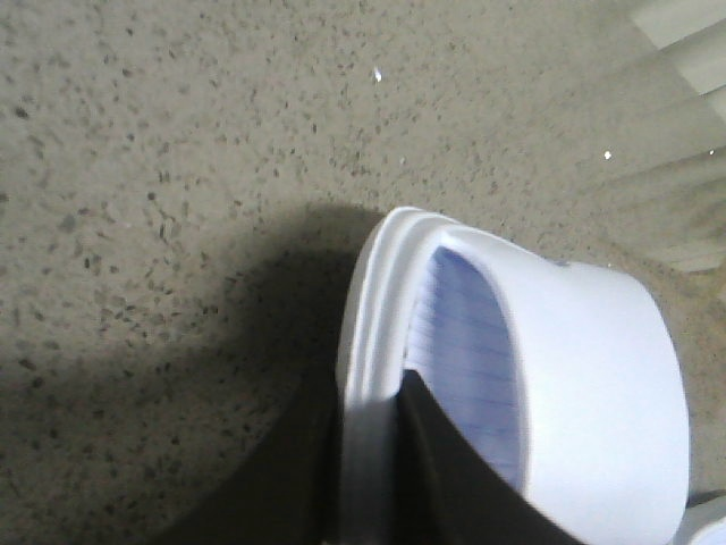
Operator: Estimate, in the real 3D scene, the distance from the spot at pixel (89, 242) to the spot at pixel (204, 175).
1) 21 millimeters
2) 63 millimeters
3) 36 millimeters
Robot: 3)
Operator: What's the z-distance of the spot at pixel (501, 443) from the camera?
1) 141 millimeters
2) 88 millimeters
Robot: 1)
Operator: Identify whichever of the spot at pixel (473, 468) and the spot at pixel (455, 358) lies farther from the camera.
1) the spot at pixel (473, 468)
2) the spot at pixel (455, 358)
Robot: 2)
